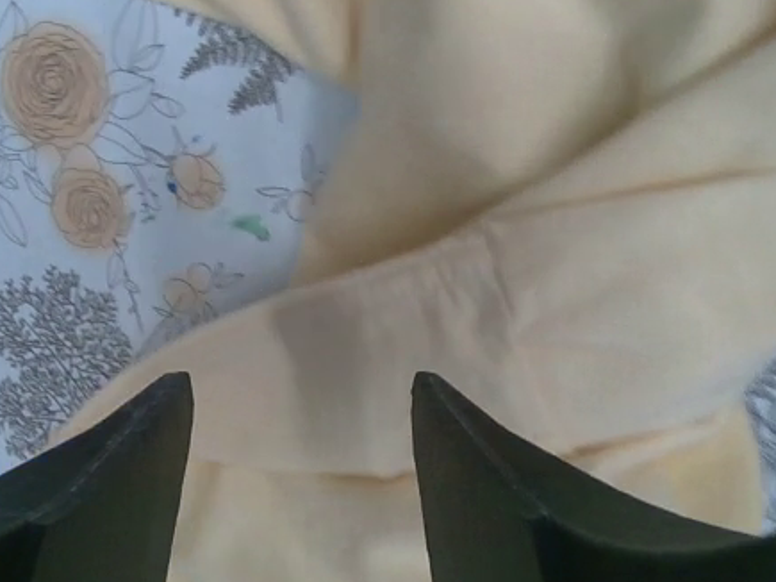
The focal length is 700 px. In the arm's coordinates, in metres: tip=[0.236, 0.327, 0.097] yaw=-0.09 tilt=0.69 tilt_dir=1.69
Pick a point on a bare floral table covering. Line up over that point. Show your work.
Bare floral table covering: at (52, 170)
Spot straight below the gripper: (325, 343)
Gap right in the picture ~ -0.099 m
Gap up in the picture ~ 0.045 m
Picture right, in the arm's axes = (cos(yaw), sin(yaw)) = (cos(-0.09), sin(-0.09)) = (0.996, -0.090)
Picture up, in the arm's axes = (-sin(yaw), cos(yaw)) = (0.090, 0.996)
Move = gap right * picture right + gap up * picture up = -0.099 * (0.996, -0.090) + 0.045 * (0.090, 0.996) = (-0.095, 0.054) m
New position = tip + move = (0.236, 0.327) + (-0.095, 0.054) = (0.141, 0.381) m
Distance to move = sqrt((-0.095)**2 + 0.054**2) = 0.109 m
Already lined up (within 0.02 m)? 0.109 >= 0.02, so no
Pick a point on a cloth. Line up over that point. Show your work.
Cloth: at (609, 63)
Spot straight below the gripper: (325, 343)
Gap right in the picture ~ 0.067 m
Gap up in the picture ~ 0.070 m
Picture right, in the arm's axes = (cos(yaw), sin(yaw)) = (cos(-0.09), sin(-0.09)) = (0.996, -0.090)
Picture up, in the arm's axes = (-sin(yaw), cos(yaw)) = (0.090, 0.996)
Move = gap right * picture right + gap up * picture up = 0.067 * (0.996, -0.090) + 0.070 * (0.090, 0.996) = (0.073, 0.064) m
New position = tip + move = (0.236, 0.327) + (0.073, 0.064) = (0.309, 0.391) m
Distance to move = sqrt(0.073**2 + 0.064**2) = 0.097 m
Already lined up (within 0.02 m)? 0.097 >= 0.02, so no
